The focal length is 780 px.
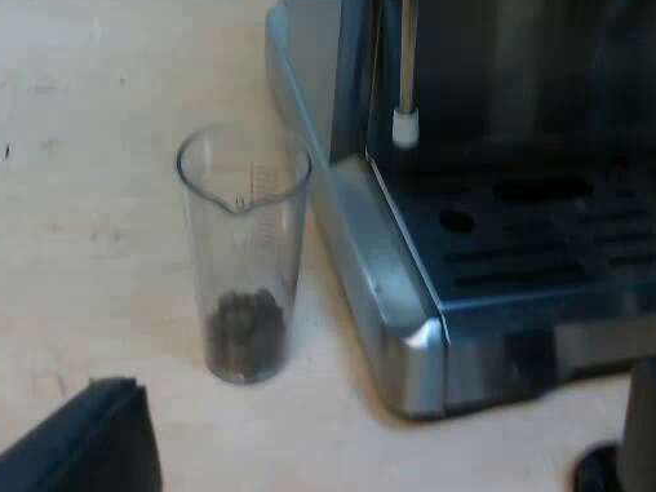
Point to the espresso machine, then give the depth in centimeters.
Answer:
(390, 311), 33.5 centimeters

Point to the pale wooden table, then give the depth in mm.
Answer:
(74,118), 510 mm

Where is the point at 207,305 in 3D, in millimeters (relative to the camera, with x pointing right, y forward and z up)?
(-52, 338, -25)

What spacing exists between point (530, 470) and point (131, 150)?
30.2cm

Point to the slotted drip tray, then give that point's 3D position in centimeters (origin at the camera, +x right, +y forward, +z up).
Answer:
(590, 240), at (12.7, 37.5, 0.3)

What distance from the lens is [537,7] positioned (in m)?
0.382

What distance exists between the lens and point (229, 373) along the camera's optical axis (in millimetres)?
363

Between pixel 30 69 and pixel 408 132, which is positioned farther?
pixel 30 69

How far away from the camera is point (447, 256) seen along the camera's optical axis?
1.174 ft

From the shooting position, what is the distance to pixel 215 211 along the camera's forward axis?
28.9cm

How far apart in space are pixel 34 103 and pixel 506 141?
303 mm

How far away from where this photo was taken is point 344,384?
370 millimetres

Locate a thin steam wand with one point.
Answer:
[406, 53]

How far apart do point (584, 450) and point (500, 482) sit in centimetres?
4.5

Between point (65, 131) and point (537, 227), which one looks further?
point (65, 131)

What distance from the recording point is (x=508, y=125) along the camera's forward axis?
1.391 feet

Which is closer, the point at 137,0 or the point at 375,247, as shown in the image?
the point at 375,247

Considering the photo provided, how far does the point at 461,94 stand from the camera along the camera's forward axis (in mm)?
402

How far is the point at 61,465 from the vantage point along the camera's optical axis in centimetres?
9.0

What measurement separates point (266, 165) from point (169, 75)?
254 millimetres

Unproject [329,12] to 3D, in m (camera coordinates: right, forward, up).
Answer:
(0.001, 0.382, 0.113)

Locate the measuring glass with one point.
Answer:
[244, 247]
